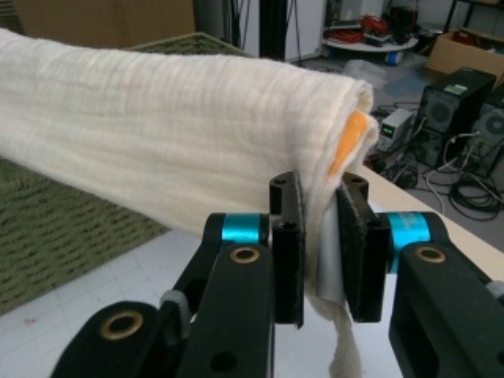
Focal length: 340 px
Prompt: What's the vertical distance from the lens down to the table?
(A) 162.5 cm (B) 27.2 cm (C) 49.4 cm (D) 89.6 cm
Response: (B) 27.2 cm

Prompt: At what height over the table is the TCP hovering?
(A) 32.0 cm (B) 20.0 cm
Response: (B) 20.0 cm

